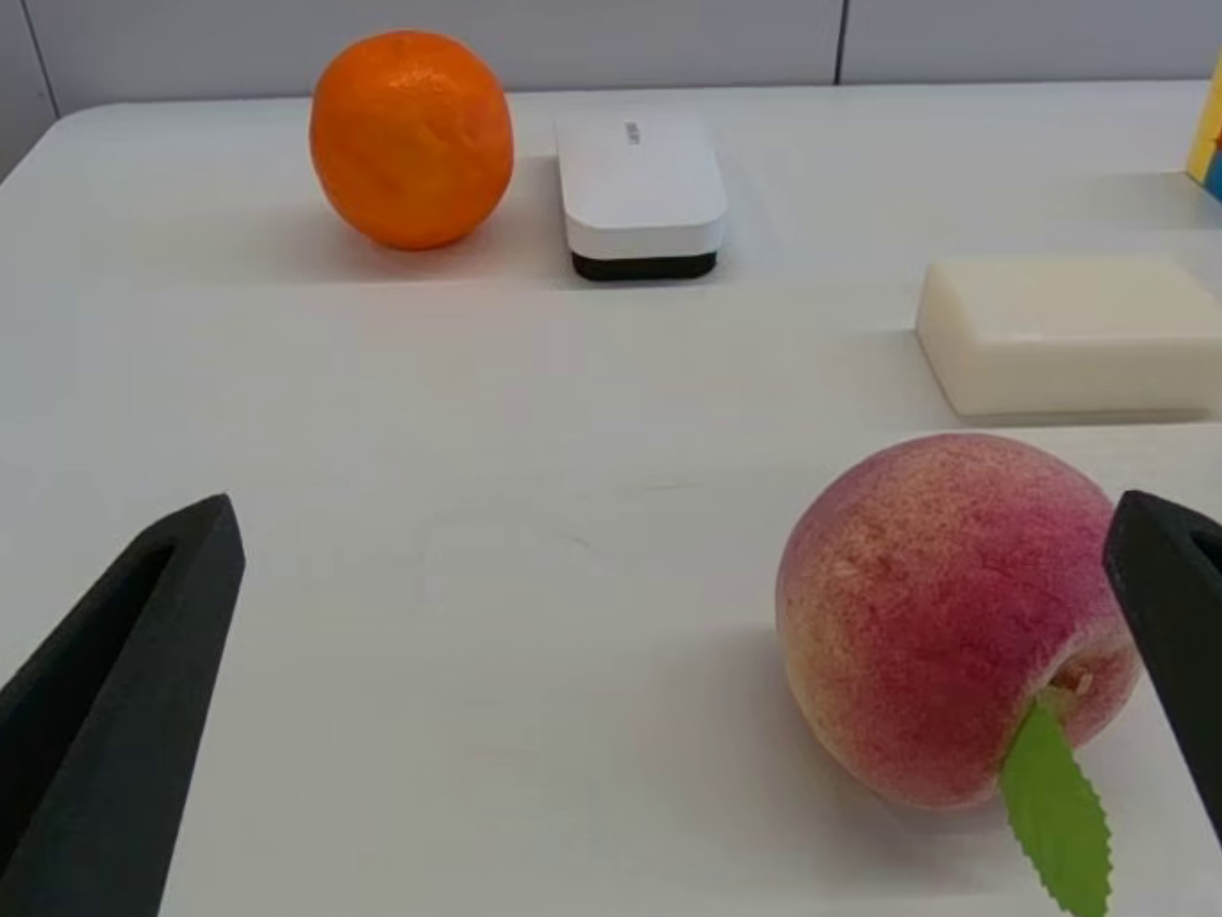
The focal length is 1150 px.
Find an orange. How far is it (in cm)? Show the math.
Pixel: (407, 118)
Edges: (390, 32), (433, 247)
Apparent span = √((433 − 390)² + (247 − 32)²) = 219 px
Physical span ≈ 7.7 cm
Distance = focal length × physical span / apparent span = 1150 × 7.7 / 219 = 40.4 cm
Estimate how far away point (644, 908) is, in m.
0.229
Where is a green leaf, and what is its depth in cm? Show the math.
Pixel: (1056, 814)
Edges: (1016, 736), (1106, 912)
Apparent span = √((1106 − 1016)² + (912 − 736)²) = 198 px
Physical span ≈ 3.5 cm
Distance = focal length × physical span / apparent span = 1150 × 3.5 / 198 = 20.3 cm
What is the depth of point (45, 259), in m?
0.452
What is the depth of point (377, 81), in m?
0.407
